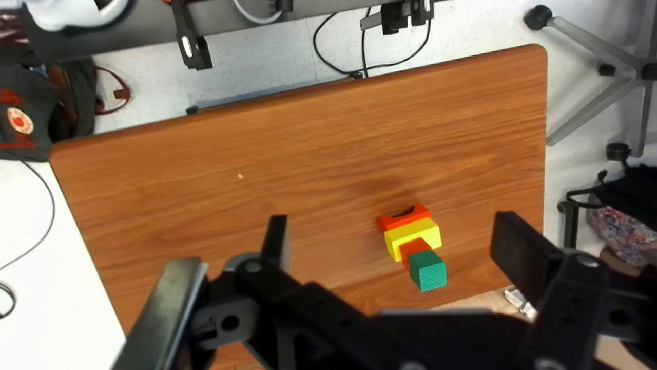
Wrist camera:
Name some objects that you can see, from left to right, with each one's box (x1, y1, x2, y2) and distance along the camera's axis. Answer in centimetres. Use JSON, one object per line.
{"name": "dark gray backpack", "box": [0, 41, 96, 161], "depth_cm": 96.6}
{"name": "orange wooden block", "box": [378, 203, 431, 232], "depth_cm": 50.0}
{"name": "yellow wooden block", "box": [383, 218, 442, 262], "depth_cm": 47.2}
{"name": "orange wooden block", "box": [399, 237, 432, 271], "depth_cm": 45.5}
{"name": "green wooden block", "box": [408, 250, 447, 292], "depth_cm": 41.3}
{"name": "office chair", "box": [524, 5, 657, 157], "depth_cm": 130.5}

